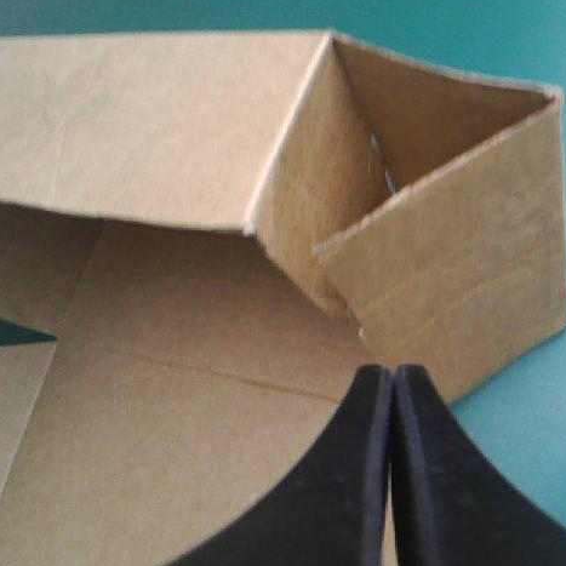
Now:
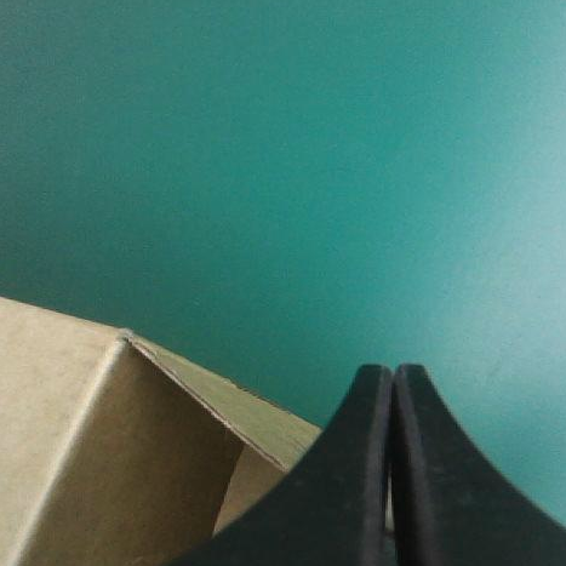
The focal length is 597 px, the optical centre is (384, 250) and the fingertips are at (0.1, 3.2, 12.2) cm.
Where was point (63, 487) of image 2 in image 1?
[297, 125]
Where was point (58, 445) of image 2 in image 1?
[298, 90]
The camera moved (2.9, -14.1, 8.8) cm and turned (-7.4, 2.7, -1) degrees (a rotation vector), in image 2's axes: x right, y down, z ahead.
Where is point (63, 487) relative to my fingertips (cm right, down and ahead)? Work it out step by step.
Same point in image 1: (297, 125)
Lens distortion: small
With the camera's turn undone = (297, 125) rotated by (7.4, -2.7, 1) degrees = (267, 39)
Shift in y = 39 - 487 = -448 px
Pixels from centre = 39 - 250 = -211 px
Depth = (focal length * move down - pixels from centre * move ahead) / shift = (597 * (-14.1) - (-211) * 8.8) / (-448) = (-8417.7 - (-1856.8)) / (-448) = -6560.9 / (-448) = 14.6 cm
Right of the camera: about -7.7 cm
Down from the camera: about 5.7 cm
From the fingertips = (right, down, depth) - fingertips = (-7.7, 5.7, 14.6) - (0.1, 3.2, 12.2) = (-7.8, 2.5, 2.4) cm
Is that point where the fingertips would close? no
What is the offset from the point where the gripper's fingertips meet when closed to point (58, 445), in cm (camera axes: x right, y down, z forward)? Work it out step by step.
Same point in image 1: (298, 90)
Lens distortion: small
With the camera's turn undone = (298, 90) rotated by (7.4, -2.7, 1) degrees = (268, 0)
Shift in y = 0 - 445 = -445 px
Pixels from centre = 0 - 250 = -250 px
Depth = (focal length * move down - pixels from centre * move ahead) / shift = (597 * (-14.1) - (-250) * 8.8) / (-445) = (-8417.7 - (-2200)) / (-445) = -6217.7 / (-445) = 14.0 cm
Right of the camera: about -7.5 cm
Down from the camera: about 4.5 cm
From the fingertips = (right, down, depth) - fingertips = (-7.5, 4.5, 14.0) - (0.1, 3.2, 12.2) = (-7.6, 1.3, 1.8) cm
Is that point where the fingertips would close? no
